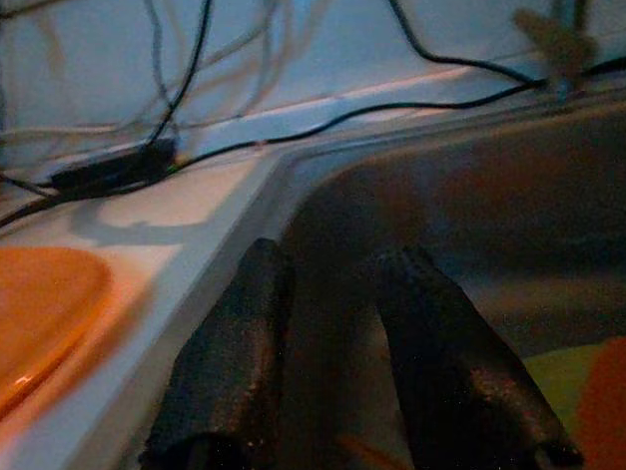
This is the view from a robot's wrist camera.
Next: depth of the spot at [233, 140] minus depth of the spot at [470, 68]. In centimetres, please.
about 5.9 cm
Can you tell me which is farther away, the spot at [90, 115] or the spot at [554, 109]?
the spot at [90, 115]
Depth estimate for the spot at [121, 213], please. In centimetres, please.
about 32.3 cm
